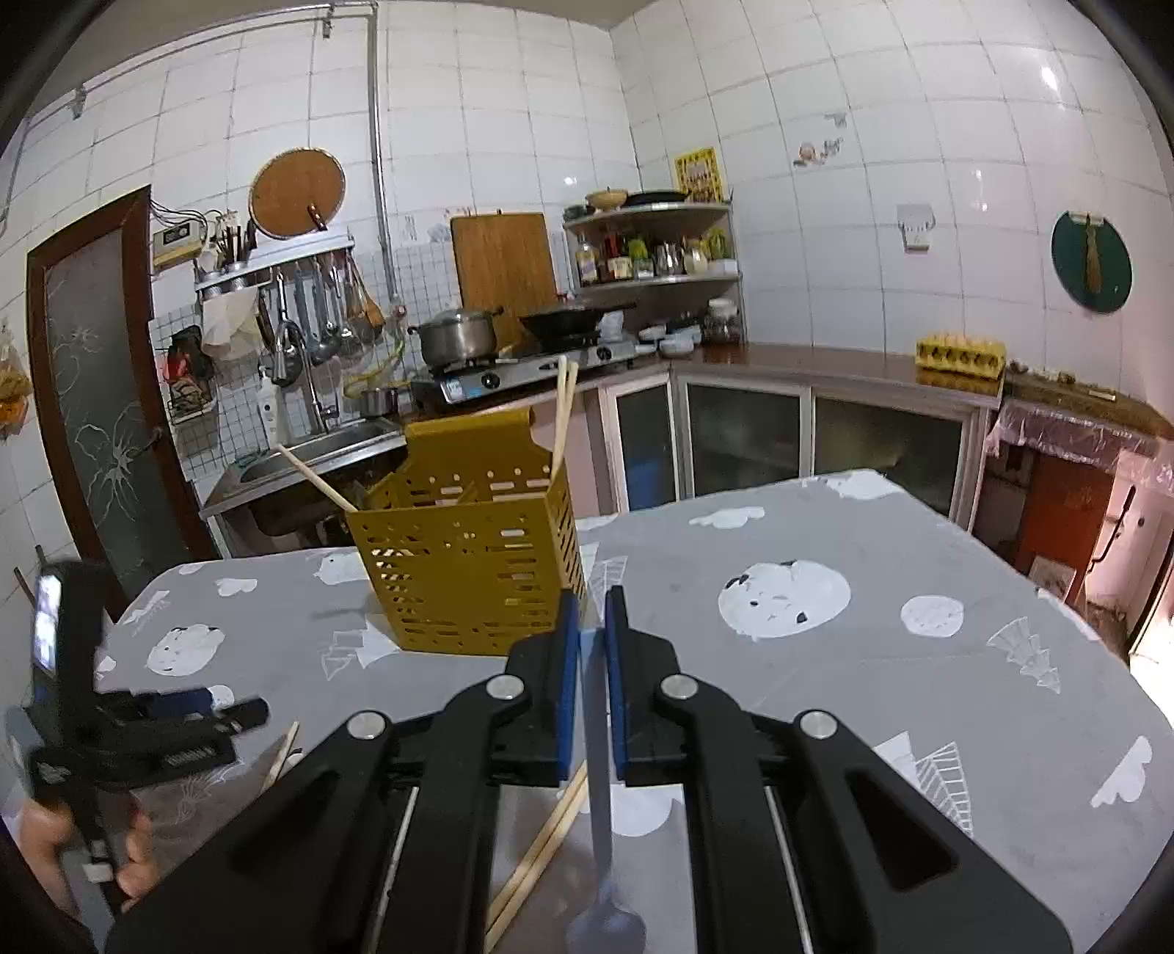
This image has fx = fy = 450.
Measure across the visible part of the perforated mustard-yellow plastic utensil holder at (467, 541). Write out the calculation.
Real span ≈ 18.4 cm
Opposite edges: (444, 418), (482, 654)
Span in pixels = √((482 - 444)² + (654 - 418)²) = 239 px
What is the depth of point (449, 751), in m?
0.058
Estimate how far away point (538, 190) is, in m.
1.689
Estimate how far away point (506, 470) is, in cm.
34.5
